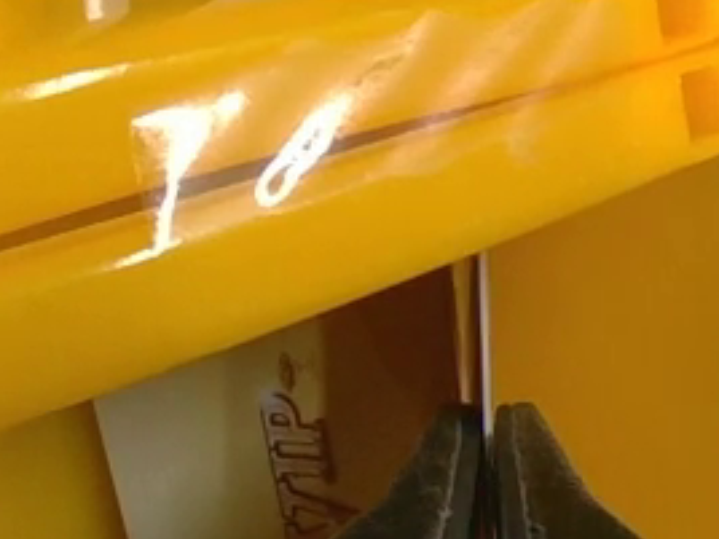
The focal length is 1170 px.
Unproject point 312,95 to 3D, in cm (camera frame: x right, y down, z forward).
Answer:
(-0.3, -1.2, 8.3)

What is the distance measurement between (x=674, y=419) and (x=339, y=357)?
1.96 inches

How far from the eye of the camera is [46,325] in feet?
0.240

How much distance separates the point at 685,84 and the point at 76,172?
0.058 meters

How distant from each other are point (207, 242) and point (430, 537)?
3.3 centimetres

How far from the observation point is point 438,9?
3.50 inches

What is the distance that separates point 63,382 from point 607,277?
3.45 inches

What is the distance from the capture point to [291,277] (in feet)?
0.269

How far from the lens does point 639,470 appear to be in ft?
0.505

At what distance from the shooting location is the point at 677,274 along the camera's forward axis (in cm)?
13.8

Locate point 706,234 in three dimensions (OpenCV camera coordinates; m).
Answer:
(0.041, -0.004, 0.133)

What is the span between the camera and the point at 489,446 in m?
0.124

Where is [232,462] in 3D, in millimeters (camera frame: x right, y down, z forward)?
(-17, 27, 164)

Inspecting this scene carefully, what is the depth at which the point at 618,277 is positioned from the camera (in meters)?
0.145

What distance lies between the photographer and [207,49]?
80mm

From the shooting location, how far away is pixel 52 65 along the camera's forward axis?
0.246ft

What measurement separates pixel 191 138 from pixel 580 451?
0.098 m

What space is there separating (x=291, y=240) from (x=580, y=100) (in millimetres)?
29
